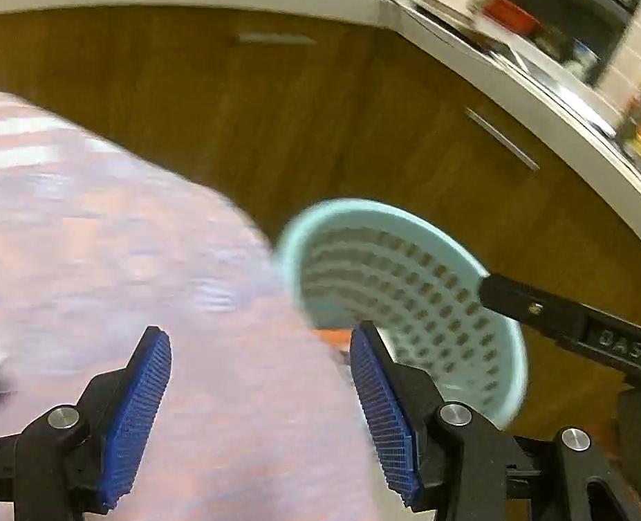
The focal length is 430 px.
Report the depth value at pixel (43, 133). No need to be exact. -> 24cm
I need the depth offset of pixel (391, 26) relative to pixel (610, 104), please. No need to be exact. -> -26cm
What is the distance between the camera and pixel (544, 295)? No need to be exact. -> 18cm
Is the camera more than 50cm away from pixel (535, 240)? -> yes
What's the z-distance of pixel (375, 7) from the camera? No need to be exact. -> 57cm
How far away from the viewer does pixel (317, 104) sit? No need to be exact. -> 69cm
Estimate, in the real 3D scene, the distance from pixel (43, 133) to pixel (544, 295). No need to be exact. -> 32cm
